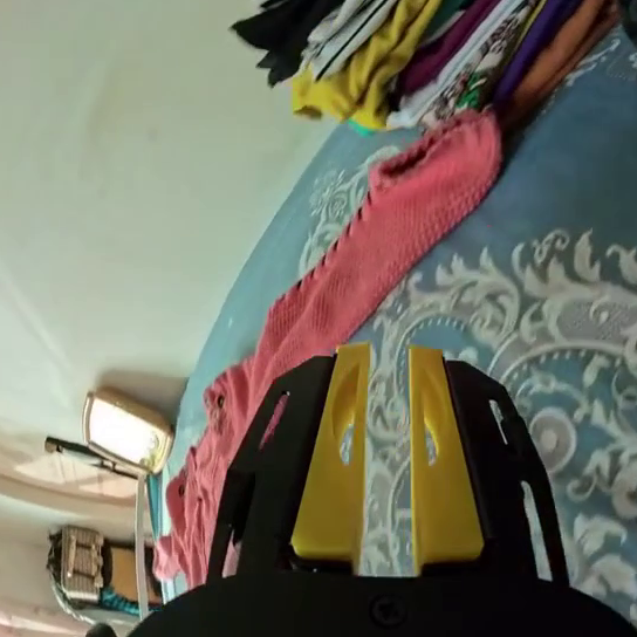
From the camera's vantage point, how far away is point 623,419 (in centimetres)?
11.2

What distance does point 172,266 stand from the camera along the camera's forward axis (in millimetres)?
856

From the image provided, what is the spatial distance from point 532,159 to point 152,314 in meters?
0.982

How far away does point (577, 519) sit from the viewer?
0.112 meters

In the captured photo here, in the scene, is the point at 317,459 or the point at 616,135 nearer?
the point at 317,459

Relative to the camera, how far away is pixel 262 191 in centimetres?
78.2

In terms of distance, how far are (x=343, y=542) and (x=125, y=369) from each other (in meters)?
1.192

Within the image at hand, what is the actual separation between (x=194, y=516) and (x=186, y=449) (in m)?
0.333

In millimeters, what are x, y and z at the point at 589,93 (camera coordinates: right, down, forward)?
(218, -211, 184)

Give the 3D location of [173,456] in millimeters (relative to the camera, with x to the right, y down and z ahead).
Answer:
(-541, 470, 1079)

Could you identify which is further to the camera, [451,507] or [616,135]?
[616,135]

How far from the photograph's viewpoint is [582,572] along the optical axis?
0.096 meters

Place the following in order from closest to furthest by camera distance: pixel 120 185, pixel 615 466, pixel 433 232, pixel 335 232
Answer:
1. pixel 615 466
2. pixel 433 232
3. pixel 335 232
4. pixel 120 185

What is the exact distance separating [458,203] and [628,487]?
0.253 metres

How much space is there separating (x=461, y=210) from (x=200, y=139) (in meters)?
0.652

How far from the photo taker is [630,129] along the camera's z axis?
0.481 feet

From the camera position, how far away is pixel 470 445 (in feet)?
0.233

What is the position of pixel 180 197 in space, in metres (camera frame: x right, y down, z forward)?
(-0.339, -0.292, 0.752)

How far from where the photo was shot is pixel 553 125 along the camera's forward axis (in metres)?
0.210

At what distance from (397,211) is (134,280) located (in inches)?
31.34

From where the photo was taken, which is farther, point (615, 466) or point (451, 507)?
point (615, 466)

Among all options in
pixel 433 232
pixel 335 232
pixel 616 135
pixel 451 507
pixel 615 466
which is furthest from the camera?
pixel 335 232

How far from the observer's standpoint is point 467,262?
0.244 meters
